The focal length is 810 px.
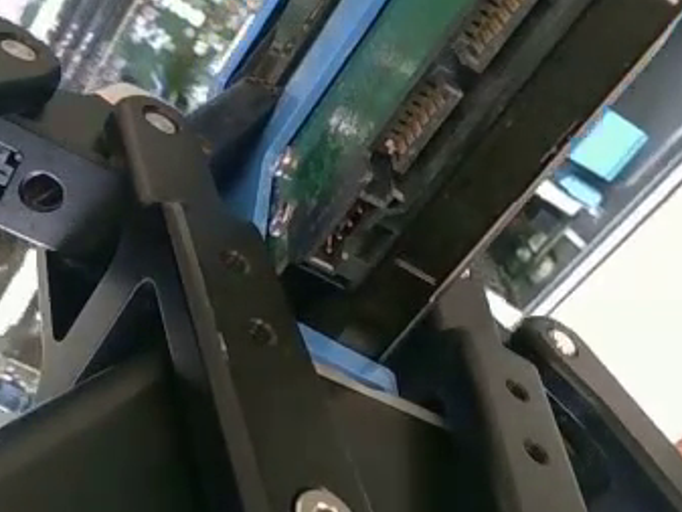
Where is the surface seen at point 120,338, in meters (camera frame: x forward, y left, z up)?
(0.094, 0.026, -0.010)

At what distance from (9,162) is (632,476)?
9.1 cm

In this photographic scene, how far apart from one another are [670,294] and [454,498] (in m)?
0.559

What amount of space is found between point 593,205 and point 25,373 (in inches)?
12.52

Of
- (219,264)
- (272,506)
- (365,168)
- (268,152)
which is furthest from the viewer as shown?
(268,152)

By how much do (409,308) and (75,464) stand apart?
6.0 centimetres

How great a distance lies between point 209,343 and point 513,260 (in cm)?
34.5

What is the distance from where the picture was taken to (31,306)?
489 millimetres

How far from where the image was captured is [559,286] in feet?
1.261

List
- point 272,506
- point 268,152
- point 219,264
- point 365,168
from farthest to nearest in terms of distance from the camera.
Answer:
point 268,152
point 365,168
point 219,264
point 272,506

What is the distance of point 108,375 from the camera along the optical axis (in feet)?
0.263

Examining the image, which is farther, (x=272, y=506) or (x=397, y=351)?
(x=397, y=351)

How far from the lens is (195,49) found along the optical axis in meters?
0.466

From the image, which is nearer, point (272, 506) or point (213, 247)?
point (272, 506)

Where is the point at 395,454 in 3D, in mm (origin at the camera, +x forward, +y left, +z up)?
(94, -6, -22)

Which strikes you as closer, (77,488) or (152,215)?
(77,488)

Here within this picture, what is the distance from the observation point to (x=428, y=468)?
3.74 inches

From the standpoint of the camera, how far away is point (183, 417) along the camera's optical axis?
78 mm

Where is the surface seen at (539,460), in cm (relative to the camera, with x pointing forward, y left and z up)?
(9.5, -2.2, -2.3)

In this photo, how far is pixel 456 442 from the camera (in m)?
0.099

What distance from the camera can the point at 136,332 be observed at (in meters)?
0.093

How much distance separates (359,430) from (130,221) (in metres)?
0.037

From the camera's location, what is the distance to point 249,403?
74mm
